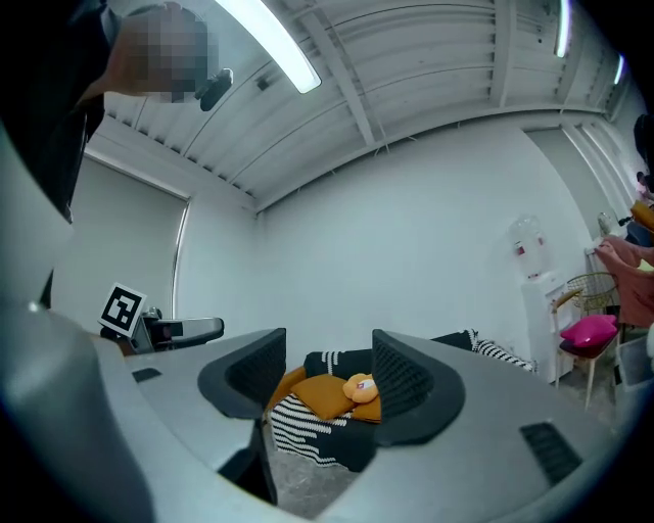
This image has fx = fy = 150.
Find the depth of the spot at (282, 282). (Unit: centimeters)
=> Approx. 189.9 cm.
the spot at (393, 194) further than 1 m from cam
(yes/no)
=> Yes.
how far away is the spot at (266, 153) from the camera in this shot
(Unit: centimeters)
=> Approx. 159.5 cm.
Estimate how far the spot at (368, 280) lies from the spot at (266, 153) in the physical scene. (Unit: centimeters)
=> Approx. 188.0 cm.
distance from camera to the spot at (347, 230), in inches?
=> Approx. 64.6 in.
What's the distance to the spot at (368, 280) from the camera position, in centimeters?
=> Approx. 141.8 cm.
